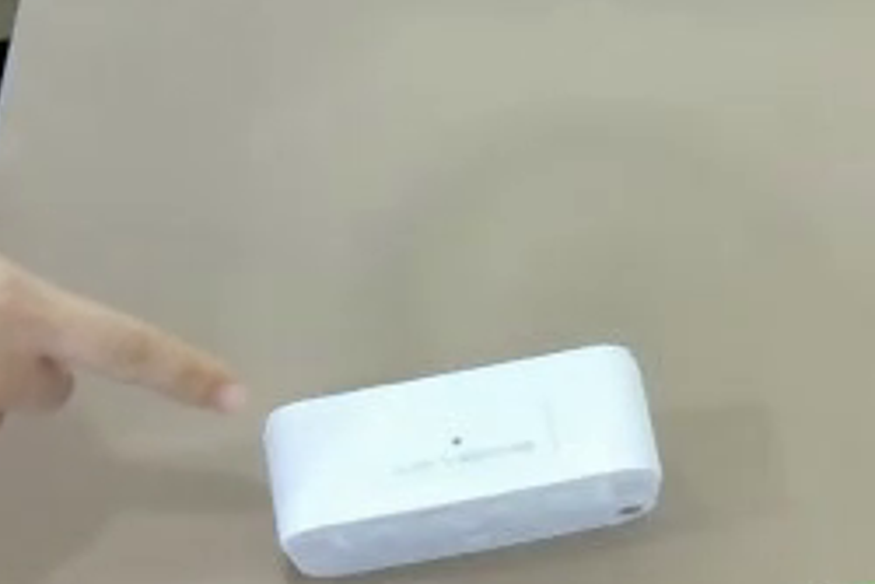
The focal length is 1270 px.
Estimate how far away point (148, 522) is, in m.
0.50
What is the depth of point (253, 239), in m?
0.56
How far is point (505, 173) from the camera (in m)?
0.56
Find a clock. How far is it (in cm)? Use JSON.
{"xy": [467, 456], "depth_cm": 42.6}
